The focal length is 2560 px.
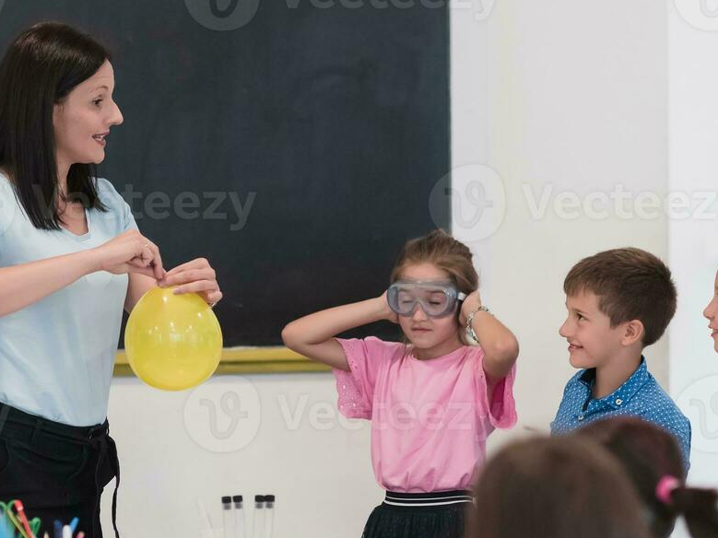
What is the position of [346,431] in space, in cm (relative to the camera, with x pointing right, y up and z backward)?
(-3, -38, -603)

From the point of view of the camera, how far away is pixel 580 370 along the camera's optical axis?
18.5 ft

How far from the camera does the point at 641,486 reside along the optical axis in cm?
298

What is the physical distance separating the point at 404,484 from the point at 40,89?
1032 mm

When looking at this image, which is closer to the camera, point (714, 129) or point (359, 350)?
point (359, 350)

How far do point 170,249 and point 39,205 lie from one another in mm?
1278

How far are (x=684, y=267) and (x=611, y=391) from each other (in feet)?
11.8

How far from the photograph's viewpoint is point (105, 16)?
19.3 ft

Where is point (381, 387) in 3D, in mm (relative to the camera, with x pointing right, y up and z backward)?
(45, -242, -5242)

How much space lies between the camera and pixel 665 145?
6.21 meters

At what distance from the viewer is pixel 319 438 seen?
6.01m

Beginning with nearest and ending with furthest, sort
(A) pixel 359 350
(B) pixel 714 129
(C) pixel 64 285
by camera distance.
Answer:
(C) pixel 64 285 → (A) pixel 359 350 → (B) pixel 714 129

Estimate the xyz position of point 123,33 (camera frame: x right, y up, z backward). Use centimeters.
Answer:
(-54, 54, -589)

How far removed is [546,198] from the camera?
614 centimetres

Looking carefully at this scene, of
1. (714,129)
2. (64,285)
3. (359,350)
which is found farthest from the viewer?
(714,129)

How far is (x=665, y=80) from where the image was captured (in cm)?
619

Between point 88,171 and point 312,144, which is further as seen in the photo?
point 312,144

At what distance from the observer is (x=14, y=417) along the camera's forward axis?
4567mm

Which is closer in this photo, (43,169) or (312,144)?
(43,169)

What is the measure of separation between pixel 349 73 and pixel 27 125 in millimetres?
1429

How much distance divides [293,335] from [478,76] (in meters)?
0.99

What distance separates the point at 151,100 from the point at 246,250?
16.2 inches

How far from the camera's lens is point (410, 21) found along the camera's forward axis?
605 centimetres
